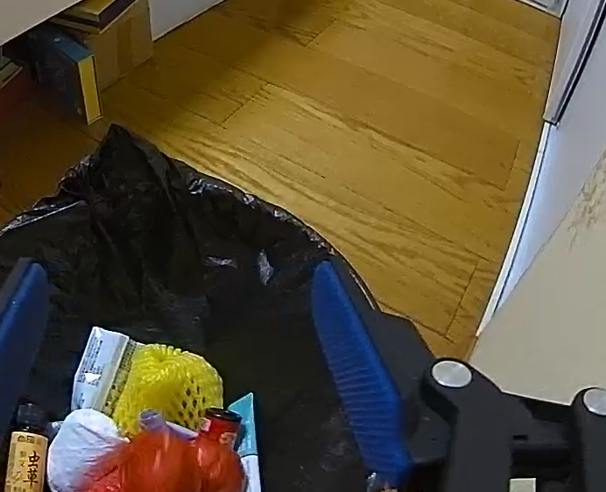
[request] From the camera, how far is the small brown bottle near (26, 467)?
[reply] About 28.0cm
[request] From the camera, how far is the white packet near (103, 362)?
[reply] About 33.4cm
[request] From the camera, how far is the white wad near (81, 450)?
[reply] About 28.7cm
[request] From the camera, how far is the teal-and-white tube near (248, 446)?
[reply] About 30.8cm
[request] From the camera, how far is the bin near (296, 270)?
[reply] About 33.8cm
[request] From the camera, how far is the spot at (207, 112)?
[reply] About 108.8cm
